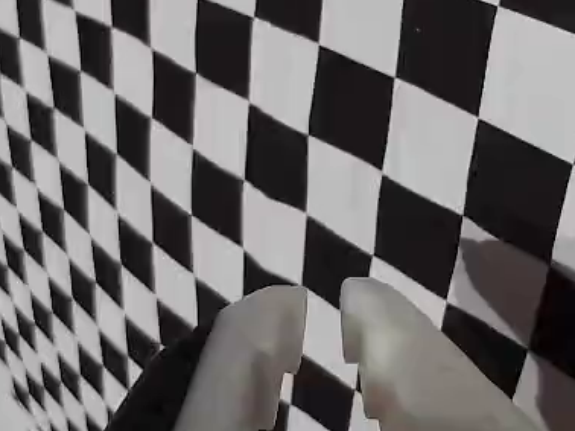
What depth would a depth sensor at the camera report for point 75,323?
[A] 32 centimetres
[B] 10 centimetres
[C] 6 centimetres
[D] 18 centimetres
[A]
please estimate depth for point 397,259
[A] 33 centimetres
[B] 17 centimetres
[B]
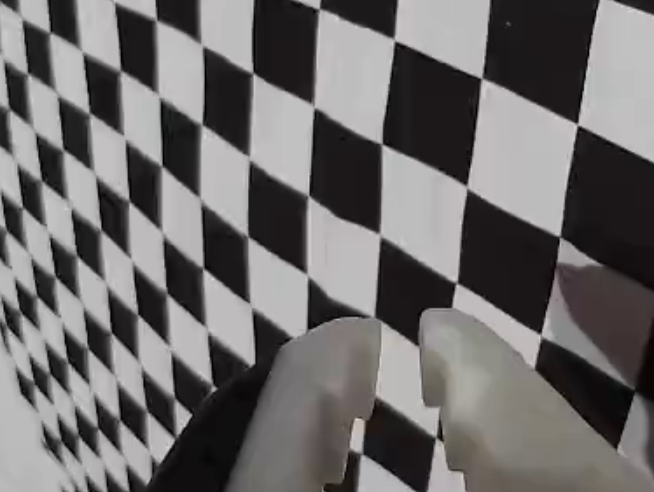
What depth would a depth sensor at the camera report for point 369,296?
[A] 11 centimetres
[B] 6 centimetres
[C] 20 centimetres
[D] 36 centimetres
[C]
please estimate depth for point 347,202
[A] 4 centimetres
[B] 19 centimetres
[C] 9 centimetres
[B]
